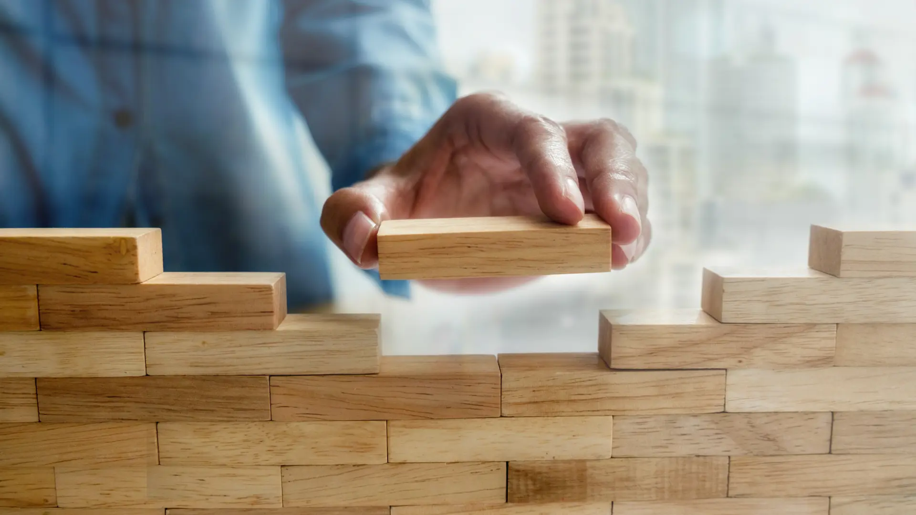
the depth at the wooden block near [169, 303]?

22.4 cm

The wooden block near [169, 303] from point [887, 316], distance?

22.8 cm

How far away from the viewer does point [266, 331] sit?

22.7 cm

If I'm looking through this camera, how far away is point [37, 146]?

31.1 cm

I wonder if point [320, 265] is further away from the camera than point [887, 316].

yes

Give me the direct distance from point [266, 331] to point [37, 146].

16.4 cm

